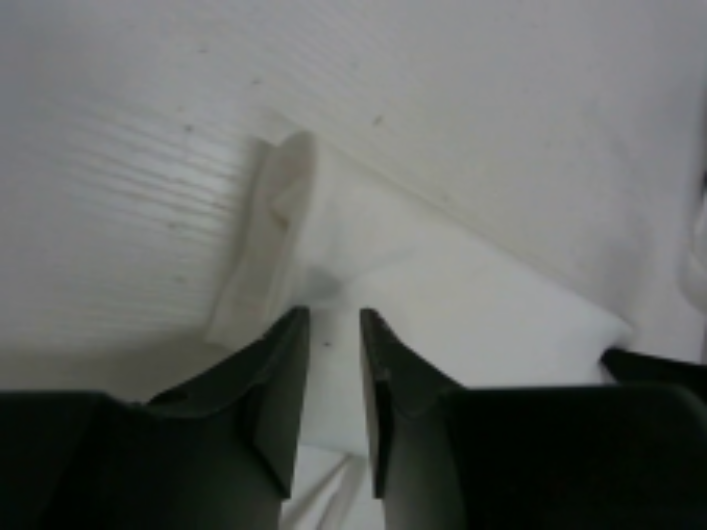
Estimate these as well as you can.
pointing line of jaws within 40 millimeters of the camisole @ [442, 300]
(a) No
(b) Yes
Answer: a
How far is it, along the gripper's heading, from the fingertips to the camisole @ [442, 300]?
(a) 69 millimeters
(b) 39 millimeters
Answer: b
